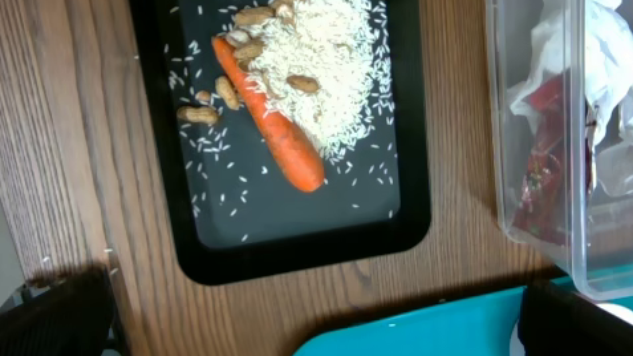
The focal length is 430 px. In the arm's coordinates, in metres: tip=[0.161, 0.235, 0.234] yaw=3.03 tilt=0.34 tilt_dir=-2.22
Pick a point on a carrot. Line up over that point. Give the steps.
Carrot: pixel (270, 117)
Where the gripper would land: (259, 137)
Gap right in the picture: about 0.006 m
Gap up in the picture: about 0.017 m
Picture right, in the arm's axes = (cos(yaw), sin(yaw)) = (cos(3.03), sin(3.03)) = (-0.994, 0.111)
Picture up, in the arm's axes = (-sin(yaw), cos(yaw)) = (-0.111, -0.994)
Move = gap right * picture right + gap up * picture up = 0.006 * (-0.994, 0.111) + 0.017 * (-0.111, -0.994) = (-0.008, -0.016) m
Target = tip + move = (0.161, 0.235) + (-0.008, -0.016) = (0.153, 0.219) m
Distance to move = sqrt((-0.008)^2 + (-0.016)^2) = 0.018 m
Lined up before moving (within 0.02 m)? 0.018 < 0.02, so yes
